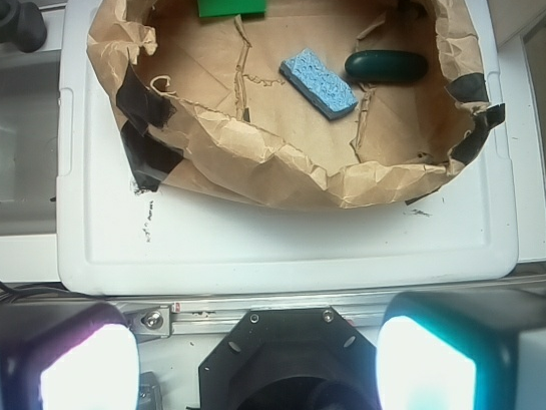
The camera sees point (55,278) at a depth of 29 cm.
The Euclidean distance from the table located at (285,248) to point (353,145) measures 11 cm.
Relative to the camera, the table located at (285,248) sits at a depth of 30 cm.
The z-distance from the camera to point (250,303) is 30 cm.
